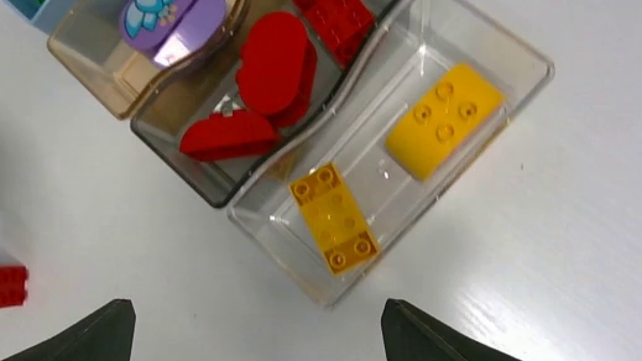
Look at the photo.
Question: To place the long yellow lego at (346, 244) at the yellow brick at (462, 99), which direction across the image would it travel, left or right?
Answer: Right

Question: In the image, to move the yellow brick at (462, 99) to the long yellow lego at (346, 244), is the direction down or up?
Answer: Down

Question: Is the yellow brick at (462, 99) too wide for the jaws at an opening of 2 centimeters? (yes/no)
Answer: Yes

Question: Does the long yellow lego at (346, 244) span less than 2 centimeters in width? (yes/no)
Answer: No

